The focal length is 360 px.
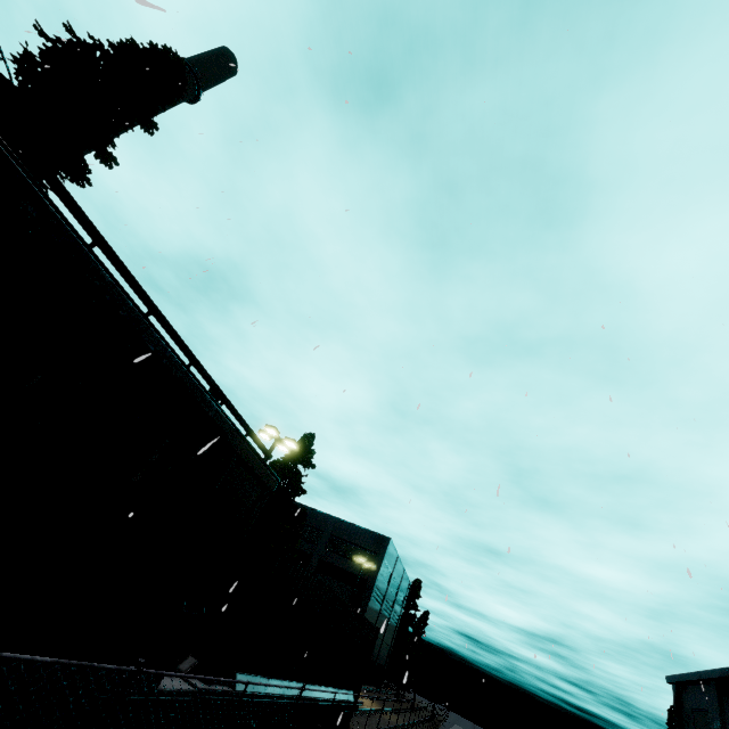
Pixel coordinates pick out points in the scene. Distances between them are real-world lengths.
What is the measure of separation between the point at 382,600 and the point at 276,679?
48.0 m

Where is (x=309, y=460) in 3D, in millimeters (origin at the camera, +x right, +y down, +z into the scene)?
(-4426, 7711, 29203)

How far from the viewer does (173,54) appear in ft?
46.8

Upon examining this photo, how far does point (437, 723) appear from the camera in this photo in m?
46.5

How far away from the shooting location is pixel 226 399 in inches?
243

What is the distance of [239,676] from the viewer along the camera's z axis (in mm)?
7680

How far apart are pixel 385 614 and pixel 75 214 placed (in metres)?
62.6

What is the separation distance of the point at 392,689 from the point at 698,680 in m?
50.1

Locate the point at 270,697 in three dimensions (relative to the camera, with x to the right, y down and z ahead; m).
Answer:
(-2.23, 7.92, 8.66)

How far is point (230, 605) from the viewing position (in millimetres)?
7688

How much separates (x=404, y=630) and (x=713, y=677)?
51.8m

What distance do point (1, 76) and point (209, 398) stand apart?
13866mm

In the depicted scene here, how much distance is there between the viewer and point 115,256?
4219 millimetres

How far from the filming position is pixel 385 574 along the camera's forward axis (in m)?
49.8

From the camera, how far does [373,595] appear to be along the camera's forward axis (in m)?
44.7

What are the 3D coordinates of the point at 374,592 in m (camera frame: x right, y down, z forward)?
(1.22, 28.68, 45.78)

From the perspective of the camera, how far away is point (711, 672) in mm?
38125
